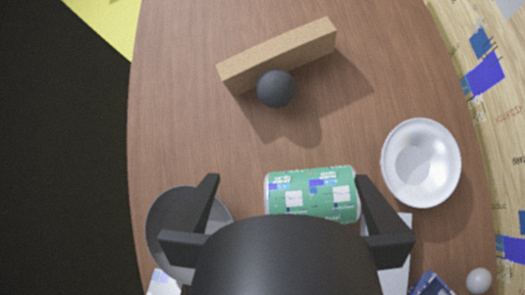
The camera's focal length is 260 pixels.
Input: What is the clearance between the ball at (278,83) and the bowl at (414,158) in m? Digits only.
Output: 0.140
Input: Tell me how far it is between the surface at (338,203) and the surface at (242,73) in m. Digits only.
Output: 0.209
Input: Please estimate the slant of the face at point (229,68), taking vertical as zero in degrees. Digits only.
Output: 90
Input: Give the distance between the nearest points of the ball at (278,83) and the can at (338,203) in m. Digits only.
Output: 0.090
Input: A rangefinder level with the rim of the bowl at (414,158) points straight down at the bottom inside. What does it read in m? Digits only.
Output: 0.039
